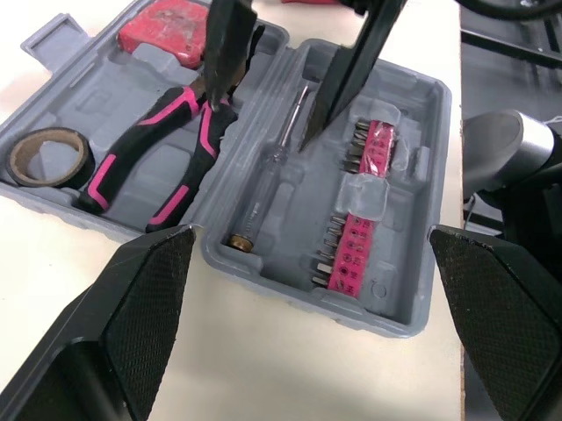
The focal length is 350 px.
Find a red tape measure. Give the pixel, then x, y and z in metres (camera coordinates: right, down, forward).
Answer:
[171, 21], at (-0.080, -0.134, 0.248)

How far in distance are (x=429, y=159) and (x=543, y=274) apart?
0.17 metres

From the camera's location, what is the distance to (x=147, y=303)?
0.226ft

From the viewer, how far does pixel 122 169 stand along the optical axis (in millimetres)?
192

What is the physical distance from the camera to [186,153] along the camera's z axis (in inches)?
8.16

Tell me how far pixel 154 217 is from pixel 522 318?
159 millimetres

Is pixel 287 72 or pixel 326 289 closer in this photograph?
pixel 326 289

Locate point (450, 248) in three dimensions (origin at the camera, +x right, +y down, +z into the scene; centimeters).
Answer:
(4.5, 1.1, 9.2)

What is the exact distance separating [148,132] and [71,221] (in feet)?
0.22

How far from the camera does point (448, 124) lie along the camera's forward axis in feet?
0.79

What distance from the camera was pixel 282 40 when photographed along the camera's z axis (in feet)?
0.85

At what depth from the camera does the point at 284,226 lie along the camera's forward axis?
0.20 metres

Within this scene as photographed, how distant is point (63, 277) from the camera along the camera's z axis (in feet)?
0.55

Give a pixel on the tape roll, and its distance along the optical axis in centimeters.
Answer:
(47,156), 19.4 centimeters

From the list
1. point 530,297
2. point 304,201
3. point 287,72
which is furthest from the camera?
point 287,72

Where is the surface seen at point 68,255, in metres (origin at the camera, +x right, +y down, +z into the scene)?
(-0.110, 0.025, 0.175)

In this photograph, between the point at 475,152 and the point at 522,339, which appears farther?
the point at 475,152

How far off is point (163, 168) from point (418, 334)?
0.548ft

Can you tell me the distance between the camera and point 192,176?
0.19 m
